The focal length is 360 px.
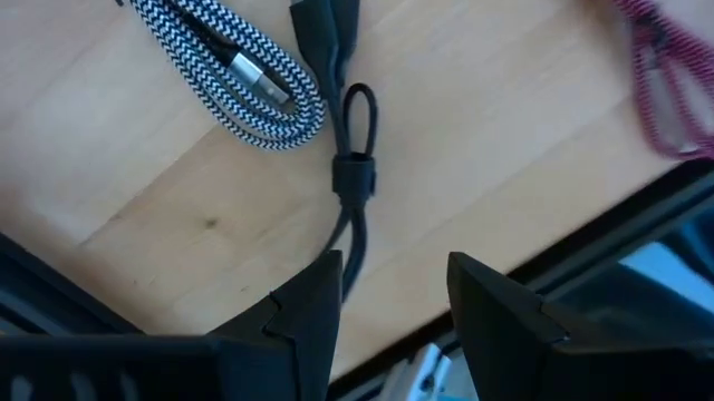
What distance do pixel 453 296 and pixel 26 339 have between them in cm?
8.9

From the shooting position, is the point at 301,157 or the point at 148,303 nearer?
the point at 301,157

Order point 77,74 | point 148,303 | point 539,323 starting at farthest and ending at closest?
1. point 148,303
2. point 77,74
3. point 539,323

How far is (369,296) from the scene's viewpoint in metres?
0.182

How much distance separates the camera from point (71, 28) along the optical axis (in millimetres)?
124

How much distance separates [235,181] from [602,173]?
0.164 metres

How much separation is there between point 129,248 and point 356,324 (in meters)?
0.114

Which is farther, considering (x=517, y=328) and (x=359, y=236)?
(x=359, y=236)

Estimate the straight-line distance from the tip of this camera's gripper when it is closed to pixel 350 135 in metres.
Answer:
0.062

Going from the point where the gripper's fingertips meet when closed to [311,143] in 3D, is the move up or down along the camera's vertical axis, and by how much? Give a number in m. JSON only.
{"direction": "up", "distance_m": 0.044}

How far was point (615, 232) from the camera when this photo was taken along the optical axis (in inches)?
6.86

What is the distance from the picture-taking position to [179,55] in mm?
123

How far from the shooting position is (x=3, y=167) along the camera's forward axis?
0.141 metres

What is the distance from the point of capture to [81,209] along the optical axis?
0.151 m

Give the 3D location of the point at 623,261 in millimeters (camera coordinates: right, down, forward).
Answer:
(133, 29, 181)

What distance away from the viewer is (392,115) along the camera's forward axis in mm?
145

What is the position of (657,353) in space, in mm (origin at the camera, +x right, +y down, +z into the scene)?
(33, 16, 39)

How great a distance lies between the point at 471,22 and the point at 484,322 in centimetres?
10.9

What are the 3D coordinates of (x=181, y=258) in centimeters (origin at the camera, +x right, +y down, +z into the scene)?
(-8.2, 2.5, 16.4)

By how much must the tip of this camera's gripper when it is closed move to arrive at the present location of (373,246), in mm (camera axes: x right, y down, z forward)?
(-4, 1, 60)

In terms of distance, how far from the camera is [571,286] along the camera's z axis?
0.185 metres

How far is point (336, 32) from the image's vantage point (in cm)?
12.4

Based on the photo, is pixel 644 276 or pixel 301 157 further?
pixel 644 276

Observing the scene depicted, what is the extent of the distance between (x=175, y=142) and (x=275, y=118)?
1.70 inches

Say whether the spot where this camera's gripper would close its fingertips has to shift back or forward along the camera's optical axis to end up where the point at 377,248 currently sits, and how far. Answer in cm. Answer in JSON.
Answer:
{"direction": "forward", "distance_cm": 6.1}

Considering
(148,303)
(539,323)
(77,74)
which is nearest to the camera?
(539,323)
